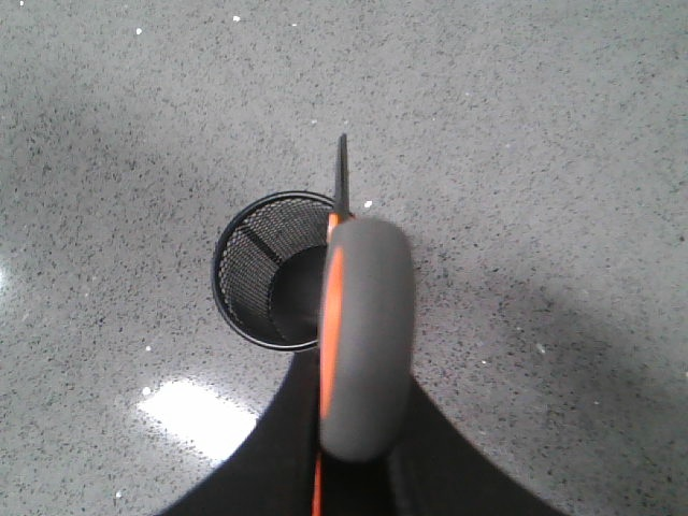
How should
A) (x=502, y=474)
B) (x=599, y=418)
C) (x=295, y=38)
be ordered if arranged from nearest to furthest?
(x=502, y=474), (x=599, y=418), (x=295, y=38)

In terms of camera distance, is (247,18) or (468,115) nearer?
(468,115)

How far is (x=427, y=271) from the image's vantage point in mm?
371

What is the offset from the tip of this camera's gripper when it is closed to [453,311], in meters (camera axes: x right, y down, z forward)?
(0.071, 0.012, 0.243)

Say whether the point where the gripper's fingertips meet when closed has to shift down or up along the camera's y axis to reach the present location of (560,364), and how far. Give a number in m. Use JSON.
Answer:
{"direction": "down", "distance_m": 0.044}

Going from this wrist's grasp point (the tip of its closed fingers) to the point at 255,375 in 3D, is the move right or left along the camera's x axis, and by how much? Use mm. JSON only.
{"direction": "left", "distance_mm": 65}

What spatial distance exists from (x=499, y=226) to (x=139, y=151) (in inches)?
11.50

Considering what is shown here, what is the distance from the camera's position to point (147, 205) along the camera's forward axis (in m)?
0.418

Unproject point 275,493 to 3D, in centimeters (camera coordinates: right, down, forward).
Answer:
(-0.9, 3.0, 6.5)

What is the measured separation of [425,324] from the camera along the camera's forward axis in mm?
360

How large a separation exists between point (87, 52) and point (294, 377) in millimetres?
478

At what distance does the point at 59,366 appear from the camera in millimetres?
388

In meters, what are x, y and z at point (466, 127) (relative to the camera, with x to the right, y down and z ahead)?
(0.089, -0.091, 0.400)

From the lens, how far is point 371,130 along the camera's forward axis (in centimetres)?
41.1

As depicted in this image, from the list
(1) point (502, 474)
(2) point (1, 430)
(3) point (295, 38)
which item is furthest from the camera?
(3) point (295, 38)

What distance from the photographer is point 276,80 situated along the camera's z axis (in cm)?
43.7

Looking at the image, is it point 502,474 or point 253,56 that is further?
point 253,56

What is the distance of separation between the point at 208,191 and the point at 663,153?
335mm

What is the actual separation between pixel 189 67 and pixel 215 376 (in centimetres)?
26.2

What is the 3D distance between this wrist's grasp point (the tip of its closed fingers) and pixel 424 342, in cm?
24.7

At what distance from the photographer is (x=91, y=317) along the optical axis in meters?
0.396

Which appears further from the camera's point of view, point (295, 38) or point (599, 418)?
point (295, 38)

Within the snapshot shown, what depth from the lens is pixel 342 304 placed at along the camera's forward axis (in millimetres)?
70

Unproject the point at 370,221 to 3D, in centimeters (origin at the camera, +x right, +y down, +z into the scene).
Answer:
(0.3, -0.4, 7.7)

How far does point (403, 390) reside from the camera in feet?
0.240

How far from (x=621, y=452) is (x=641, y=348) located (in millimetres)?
65

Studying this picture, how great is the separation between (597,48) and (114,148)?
39.1 cm
